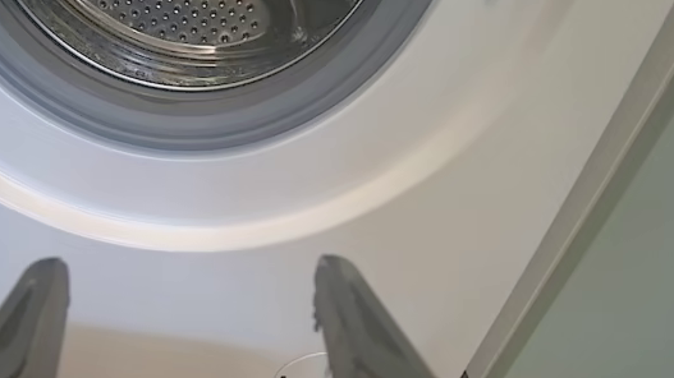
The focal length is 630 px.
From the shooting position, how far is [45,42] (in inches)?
15.45

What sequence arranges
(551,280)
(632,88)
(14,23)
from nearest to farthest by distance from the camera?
(14,23)
(632,88)
(551,280)

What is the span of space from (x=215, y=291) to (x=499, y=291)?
22.3 centimetres

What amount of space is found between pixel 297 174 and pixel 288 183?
0.033 ft

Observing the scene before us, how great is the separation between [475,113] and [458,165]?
0.121ft

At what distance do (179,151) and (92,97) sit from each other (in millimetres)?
73

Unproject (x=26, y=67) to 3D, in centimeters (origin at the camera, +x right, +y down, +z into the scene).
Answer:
(-20.4, -8.2, 39.0)

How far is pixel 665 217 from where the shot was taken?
50.4cm

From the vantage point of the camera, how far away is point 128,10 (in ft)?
1.275

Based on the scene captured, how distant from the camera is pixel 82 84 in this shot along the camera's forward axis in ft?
1.334

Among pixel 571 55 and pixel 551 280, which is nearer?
pixel 571 55

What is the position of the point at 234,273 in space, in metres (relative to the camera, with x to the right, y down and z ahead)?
(-0.080, 0.067, 0.492)

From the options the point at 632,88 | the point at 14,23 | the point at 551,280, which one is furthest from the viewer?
the point at 551,280

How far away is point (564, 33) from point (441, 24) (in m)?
0.069

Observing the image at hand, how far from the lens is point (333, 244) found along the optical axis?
48.1cm

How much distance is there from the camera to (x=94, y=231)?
459 millimetres

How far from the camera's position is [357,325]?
8.8 cm

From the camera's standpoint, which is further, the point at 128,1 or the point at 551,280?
the point at 551,280

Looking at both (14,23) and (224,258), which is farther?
(224,258)

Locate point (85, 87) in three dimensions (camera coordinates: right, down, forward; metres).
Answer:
(-0.169, -0.070, 0.407)

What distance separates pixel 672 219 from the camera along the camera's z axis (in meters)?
0.506

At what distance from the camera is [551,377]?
23.81 inches
